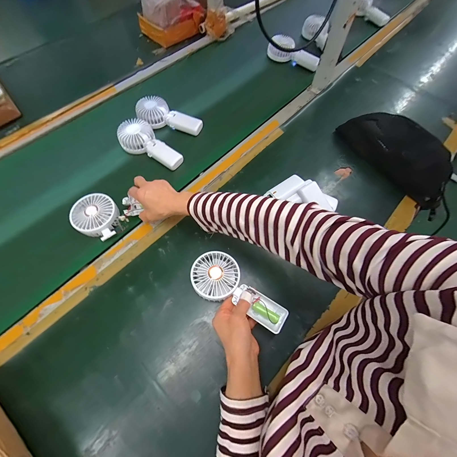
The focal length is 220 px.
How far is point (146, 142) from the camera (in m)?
0.523
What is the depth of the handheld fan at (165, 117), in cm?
58.8
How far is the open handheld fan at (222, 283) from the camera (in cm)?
39.2
